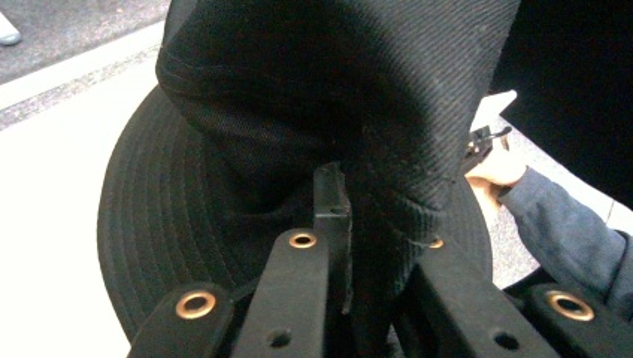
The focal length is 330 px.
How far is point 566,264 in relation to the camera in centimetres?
52.8

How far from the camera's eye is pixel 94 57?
102.8 centimetres

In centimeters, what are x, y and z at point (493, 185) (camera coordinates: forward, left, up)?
(60.8, -33.3, -1.2)

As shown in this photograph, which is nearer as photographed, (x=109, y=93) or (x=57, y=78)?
(x=109, y=93)

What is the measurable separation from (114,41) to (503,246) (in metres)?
1.69

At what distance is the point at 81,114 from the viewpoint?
46.7 centimetres

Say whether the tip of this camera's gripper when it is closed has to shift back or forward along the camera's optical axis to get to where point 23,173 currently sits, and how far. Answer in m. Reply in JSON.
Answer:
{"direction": "forward", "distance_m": 0.298}

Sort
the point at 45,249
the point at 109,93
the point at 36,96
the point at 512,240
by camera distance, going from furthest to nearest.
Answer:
the point at 512,240 > the point at 36,96 > the point at 109,93 > the point at 45,249

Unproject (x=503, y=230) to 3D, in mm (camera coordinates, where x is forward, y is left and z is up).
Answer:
(1382, -803, -220)

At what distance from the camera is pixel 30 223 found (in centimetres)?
39.0

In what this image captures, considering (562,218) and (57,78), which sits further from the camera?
(57,78)

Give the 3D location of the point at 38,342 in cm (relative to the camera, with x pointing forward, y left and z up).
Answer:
(34.4, 29.7, -17.4)

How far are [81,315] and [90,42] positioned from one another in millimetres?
1121

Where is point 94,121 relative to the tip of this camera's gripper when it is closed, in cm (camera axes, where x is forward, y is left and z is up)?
(35.3, 33.1, 9.1)

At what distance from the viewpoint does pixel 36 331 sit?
347 mm

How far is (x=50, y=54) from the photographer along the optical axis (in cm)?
109.9

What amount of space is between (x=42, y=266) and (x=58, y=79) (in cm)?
93.0

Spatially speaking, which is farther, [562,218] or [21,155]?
[562,218]

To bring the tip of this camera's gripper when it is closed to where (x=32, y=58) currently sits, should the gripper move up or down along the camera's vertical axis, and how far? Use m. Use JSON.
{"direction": "up", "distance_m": 0.415}

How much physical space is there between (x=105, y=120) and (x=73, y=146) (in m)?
0.06

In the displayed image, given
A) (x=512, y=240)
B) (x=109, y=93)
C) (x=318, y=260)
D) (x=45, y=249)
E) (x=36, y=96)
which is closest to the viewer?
(x=318, y=260)

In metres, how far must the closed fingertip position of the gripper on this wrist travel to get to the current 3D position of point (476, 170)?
0.50

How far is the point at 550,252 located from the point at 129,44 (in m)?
1.23

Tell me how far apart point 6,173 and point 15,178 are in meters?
0.01

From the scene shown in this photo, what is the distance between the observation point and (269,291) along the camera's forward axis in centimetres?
6.0

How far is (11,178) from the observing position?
406mm

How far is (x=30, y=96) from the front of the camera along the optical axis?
1.02 metres
